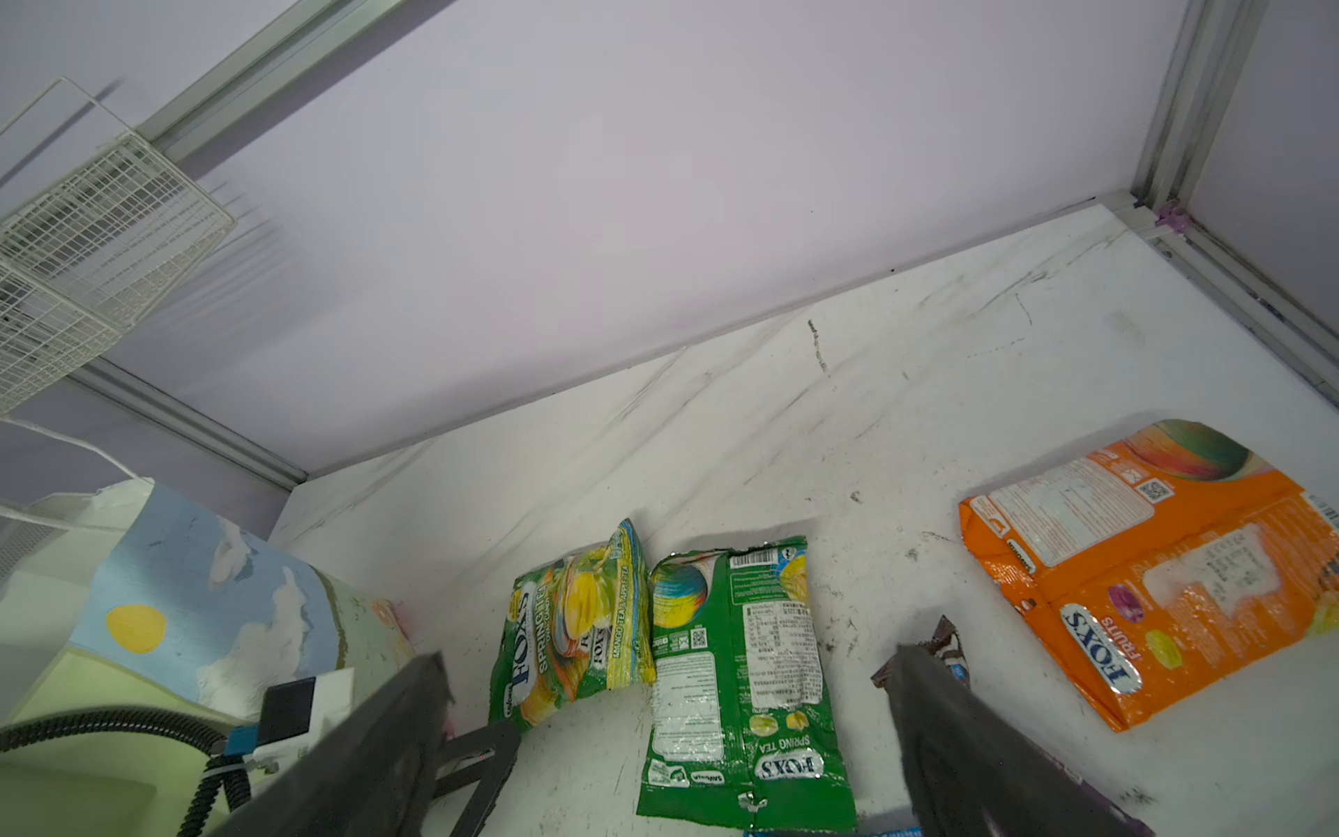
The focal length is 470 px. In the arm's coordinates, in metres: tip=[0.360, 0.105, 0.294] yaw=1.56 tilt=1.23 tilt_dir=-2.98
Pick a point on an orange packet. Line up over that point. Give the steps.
Orange packet: at (1159, 564)
Where the gripper would land: (859, 787)
Error right in the picture ≈ 0.185 m
Error up in the picture ≈ 0.079 m
Picture right, in the arm's axes = (cos(yaw), sin(yaw)) = (cos(1.56), sin(1.56)) = (0.011, 1.000)
Picture up, in the arm's axes = (-sin(yaw), cos(yaw)) = (-1.000, 0.011)
Move = error right × picture right + error up × picture up = 0.185 × (0.011, 1.000) + 0.079 × (-1.000, 0.011) = (-0.077, 0.186) m
New position = tip + move = (0.360, 0.105) + (-0.077, 0.186) = (0.283, 0.291) m
Distance to move = √((-0.077)² + 0.186²) = 0.201 m
Lined up already (within 0.02 m)? 0.201 ≥ 0.02, so no
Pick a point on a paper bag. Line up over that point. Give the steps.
Paper bag: at (203, 602)
Where the gripper would land: (859, 787)
Error right in the picture ≈ -0.308 m
Error up in the picture ≈ 0.078 m
Picture right, in the arm's axes = (cos(yaw), sin(yaw)) = (cos(1.56), sin(1.56)) = (0.011, 1.000)
Picture up, in the arm's axes = (-sin(yaw), cos(yaw)) = (-1.000, 0.011)
Move = error right × picture right + error up × picture up = -0.308 × (0.011, 1.000) + 0.078 × (-1.000, 0.011) = (-0.081, -0.307) m
New position = tip + move = (0.360, 0.105) + (-0.081, -0.307) = (0.279, -0.202) m
Distance to move = √((-0.081)² + (-0.307)²) = 0.318 m
Lined up already (within 0.02 m)? 0.318 ≥ 0.02, so no
